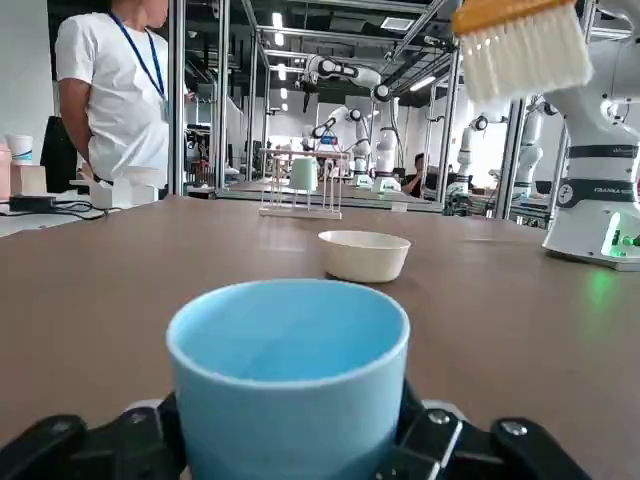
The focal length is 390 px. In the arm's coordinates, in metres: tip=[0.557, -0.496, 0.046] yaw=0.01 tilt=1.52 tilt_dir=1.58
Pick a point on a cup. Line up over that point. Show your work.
Cup: pixel (290, 370)
Where the gripper would land: (301, 371)
Error right in the picture ≈ -0.004 m
Error up in the picture ≈ -0.007 m
Picture right, in the arm's axes = (cos(yaw), sin(yaw)) = (cos(0.01), sin(0.01)) = (1.000, 0.010)
Picture up, in the arm's axes = (-sin(yaw), cos(yaw)) = (-0.010, 1.000)
Move = error right × picture right + error up × picture up = -0.004 × (1.000, 0.010) + (-0.007) × (-0.010, 1.000) = (-0.004, -0.007) m
New position = tip + move = (0.557, -0.496) + (-0.004, -0.007) = (0.553, -0.503) m
Distance to move = √((-0.004)² + (-0.007)²) = 0.008 m
Lined up already (within 0.02 m)? 0.008 < 0.02, so yes
